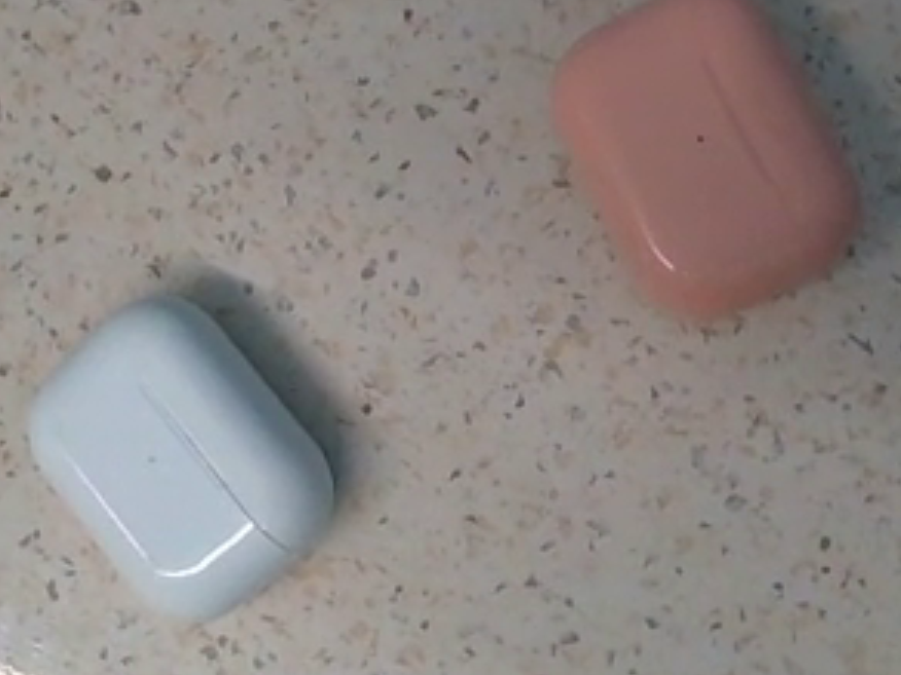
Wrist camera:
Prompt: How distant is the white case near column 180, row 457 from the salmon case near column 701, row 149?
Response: Just about 4.4in.

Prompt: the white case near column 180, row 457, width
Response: roughly 2.2in

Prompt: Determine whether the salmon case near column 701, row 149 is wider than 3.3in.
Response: No.

